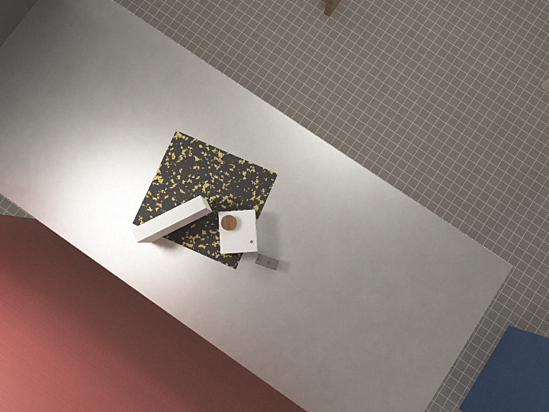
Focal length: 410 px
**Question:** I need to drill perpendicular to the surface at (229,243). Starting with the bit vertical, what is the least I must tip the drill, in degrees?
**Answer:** approximately 0°

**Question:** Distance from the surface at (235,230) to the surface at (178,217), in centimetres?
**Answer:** approximately 15.6 cm

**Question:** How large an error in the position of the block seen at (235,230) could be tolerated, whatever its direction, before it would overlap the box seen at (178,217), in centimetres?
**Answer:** approximately 2.5 cm

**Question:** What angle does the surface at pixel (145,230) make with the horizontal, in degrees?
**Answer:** approximately 0°

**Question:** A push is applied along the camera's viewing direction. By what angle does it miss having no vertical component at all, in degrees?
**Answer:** approximately 84°

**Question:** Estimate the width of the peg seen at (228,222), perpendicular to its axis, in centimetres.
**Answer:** approximately 4.3 cm

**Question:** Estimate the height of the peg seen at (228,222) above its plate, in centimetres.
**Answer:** approximately 1.2 cm

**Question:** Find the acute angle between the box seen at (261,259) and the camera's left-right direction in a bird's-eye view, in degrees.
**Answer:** approximately 19°

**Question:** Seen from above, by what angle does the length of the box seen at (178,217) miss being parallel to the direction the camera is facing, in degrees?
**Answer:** approximately 60°

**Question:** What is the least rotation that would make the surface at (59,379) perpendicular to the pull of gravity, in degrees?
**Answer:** approximately 90°

